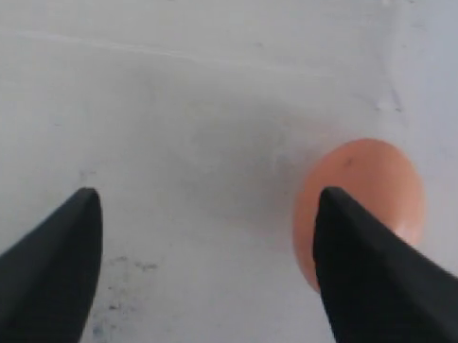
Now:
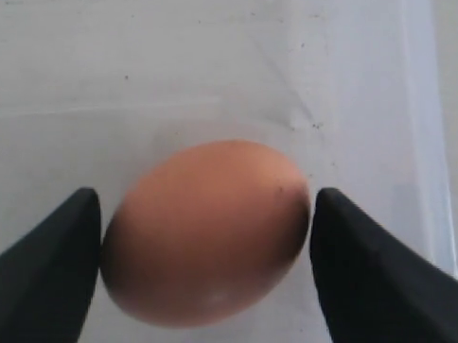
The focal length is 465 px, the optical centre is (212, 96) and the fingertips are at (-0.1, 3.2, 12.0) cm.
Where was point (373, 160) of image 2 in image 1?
[439, 144]
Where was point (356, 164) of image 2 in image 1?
[425, 145]
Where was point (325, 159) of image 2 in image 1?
[400, 136]
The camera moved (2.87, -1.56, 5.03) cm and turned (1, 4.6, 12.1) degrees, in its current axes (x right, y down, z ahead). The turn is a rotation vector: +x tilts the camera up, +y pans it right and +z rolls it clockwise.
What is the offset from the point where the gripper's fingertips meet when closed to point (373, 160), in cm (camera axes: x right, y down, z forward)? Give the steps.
Same point in image 1: (439, 144)
Lens distortion: small
Corrected for the turn = (439, 144) rotated by (-1, -4.6, -12.1) degrees = (400, 107)
Shift in y = 107 − 160 = -53 px
Pixels from centre = 107 − 96 = 11 px
Depth = (focal length × move down − pixels from centre × move ahead) ÷ shift = (465 × (-1.56) − 11 × 5.03) ÷ (-53) = (-725.4 − 55.33) ÷ (-53) = -780.73 ÷ (-53) = 14.7 cm
Right of the camera = (x − centre x) × depth ÷ focal length = (373 − 212) × 14.7 ÷ 465 = 5.1 cm
Down from the camera = (y − centre y) × depth ÷ focal length = (160 − 96) × 14.7 ÷ 465 = 2.0 cm
From the fingertips = (right, down, depth) − fingertips = (5.1, 2.0, 14.7) − (-0.1, 3.2, 12.0) = (5.2, -1.2, 2.7) cm
Between the fingers? no
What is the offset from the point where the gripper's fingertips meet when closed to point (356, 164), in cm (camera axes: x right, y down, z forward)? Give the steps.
Same point in image 1: (425, 145)
Lens distortion: small
Corrected for the turn = (425, 145) rotated by (-1, -4.6, -12.1) degrees = (388, 111)
Shift in y = 111 − 164 = -53 px
Pixels from centre = 111 − 96 = 15 px
Depth = (focal length × move down − pixels from centre × move ahead) ÷ shift = (465 × (-1.56) − 15 × 5.03) ÷ (-53) = (-725.4 − 75.45) ÷ (-53) = -800.85 ÷ (-53) = 15.1 cm
Right of the camera = (x − centre x) × depth ÷ focal length = (356 − 212) × 15.1 ÷ 465 = 4.7 cm
Down from the camera = (y − centre y) × depth ÷ focal length = (164 − 96) × 15.1 ÷ 465 = 2.2 cm
From the fingertips = (right, down, depth) − fingertips = (4.7, 2.2, 15.1) − (-0.1, 3.2, 12.0) = (4.8, -1.0, 3.1) cm
Between the fingers? no
